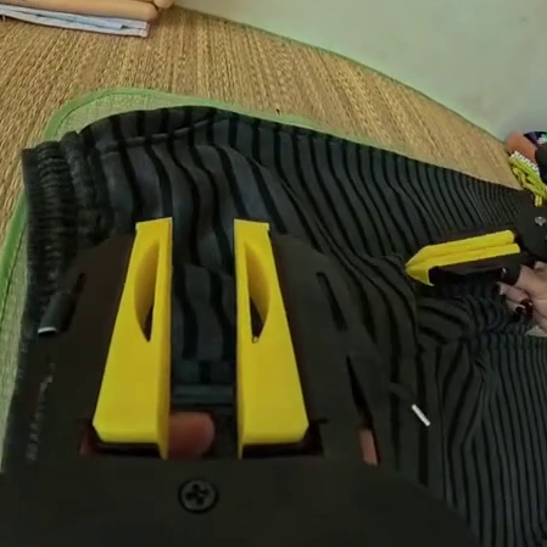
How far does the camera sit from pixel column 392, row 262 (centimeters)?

~38.0 centimeters

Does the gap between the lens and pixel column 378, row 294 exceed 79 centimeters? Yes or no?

no

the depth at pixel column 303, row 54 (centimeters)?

~60.9 centimeters

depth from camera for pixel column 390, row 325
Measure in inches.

~12.6 inches

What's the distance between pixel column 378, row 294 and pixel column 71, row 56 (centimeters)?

~47.8 centimeters

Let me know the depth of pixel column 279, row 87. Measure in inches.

~19.9 inches

